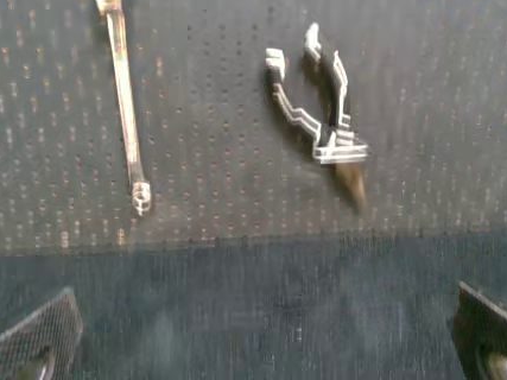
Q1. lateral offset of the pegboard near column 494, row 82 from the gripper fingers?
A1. Right 7.7 in.

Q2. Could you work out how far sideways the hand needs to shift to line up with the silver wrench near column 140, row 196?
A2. Left 4.8 in.

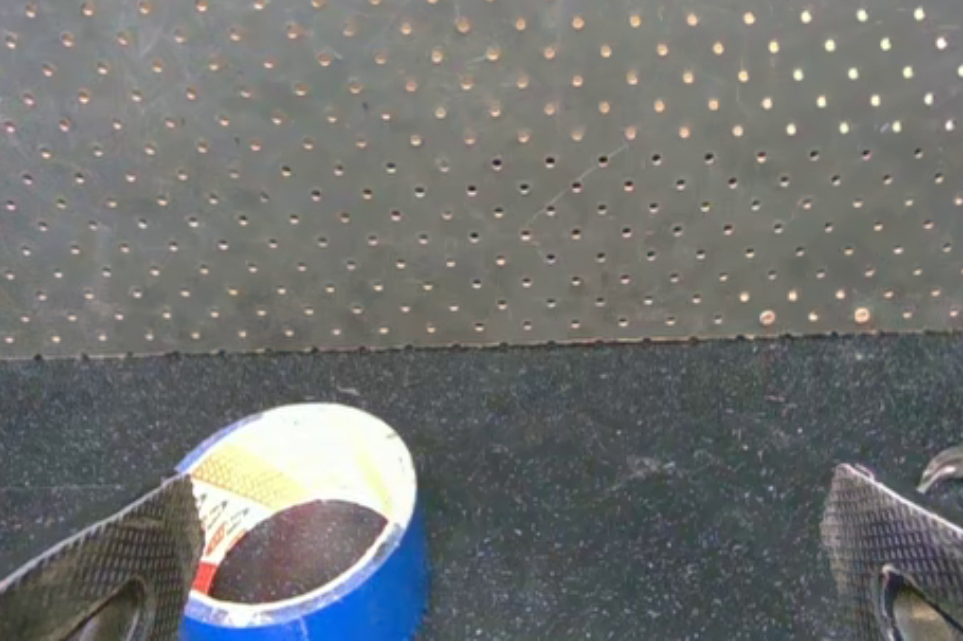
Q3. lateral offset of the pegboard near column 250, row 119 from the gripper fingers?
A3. Left 5.2 in.

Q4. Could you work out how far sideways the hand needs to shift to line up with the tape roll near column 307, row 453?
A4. Left 3.4 in.

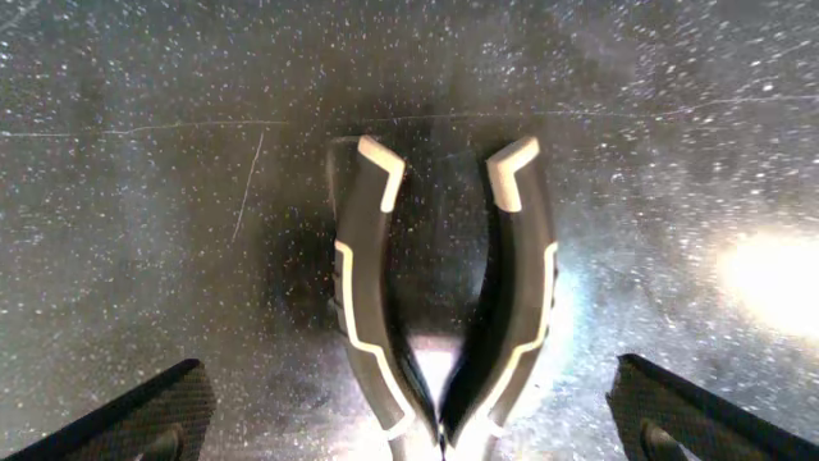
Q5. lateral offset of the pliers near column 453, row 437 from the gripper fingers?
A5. Right 0.5 in.

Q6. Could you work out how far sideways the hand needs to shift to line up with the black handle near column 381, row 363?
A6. Left 0.2 in.

